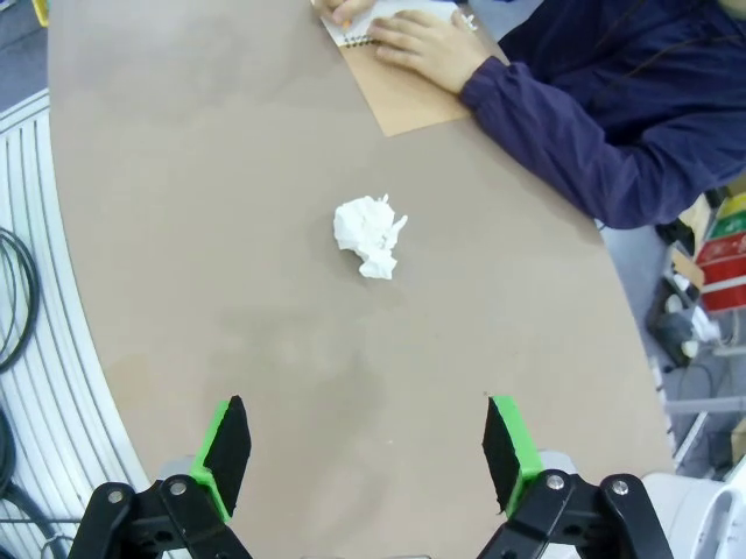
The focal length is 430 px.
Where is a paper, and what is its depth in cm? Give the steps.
Pixel: (366, 230)
Opposite edges: (334, 225), (396, 240)
Size in the image = √((396 - 334)² + (240 - 225)²) = 64 px
Actual size ≈ 6.2 cm
Distance = focal length · actual size / size in the image = 430 · 6.2 / 64 = 41.7 cm
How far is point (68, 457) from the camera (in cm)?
43.3
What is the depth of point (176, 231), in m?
0.38
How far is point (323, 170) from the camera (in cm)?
42.7
